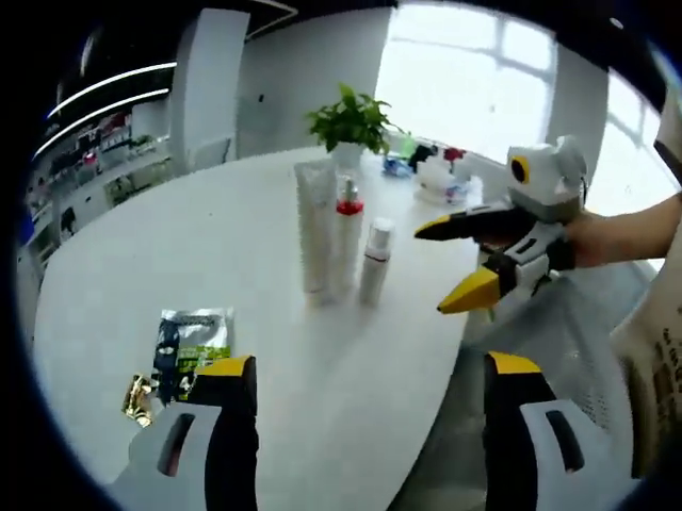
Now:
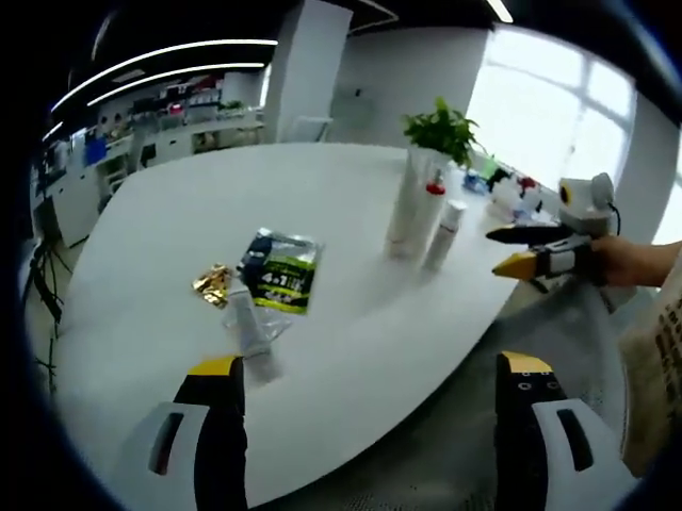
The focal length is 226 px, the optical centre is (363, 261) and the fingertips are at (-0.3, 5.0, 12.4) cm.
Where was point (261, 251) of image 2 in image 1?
[170, 346]
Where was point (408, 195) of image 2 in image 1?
[316, 231]
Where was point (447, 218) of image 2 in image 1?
[373, 246]
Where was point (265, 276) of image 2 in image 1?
[182, 382]
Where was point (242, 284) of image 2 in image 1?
[161, 403]
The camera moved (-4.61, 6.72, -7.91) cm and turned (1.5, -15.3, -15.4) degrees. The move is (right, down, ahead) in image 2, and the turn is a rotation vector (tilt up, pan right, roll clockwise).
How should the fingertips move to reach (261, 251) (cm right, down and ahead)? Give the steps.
Match in image 1: (170, 346)
Lens distortion: too large to triangulate
Estimated depth ~ 32.7 cm
Right of the camera ~ -15.8 cm
Down from the camera ~ -1.6 cm
From the fingertips = (right, down, depth) - fingertips = (-15.8, -1.6, 32.7) - (-0.3, 5.0, 12.4) = (-15.5, -6.6, 20.3) cm
Would closing now pinch that exact spot? no
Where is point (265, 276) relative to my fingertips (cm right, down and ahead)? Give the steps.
Match in image 1: (182, 382)
Lens distortion: too large to triangulate
Estimated depth ~ 28.9 cm
Right of the camera ~ -13.3 cm
Down from the camera ~ 2.0 cm
From the fingertips = (right, down, depth) - fingertips = (-13.3, 2.0, 28.9) - (-0.3, 5.0, 12.4) = (-13.0, -3.0, 16.5) cm
Would closing now pinch that exact spot? no
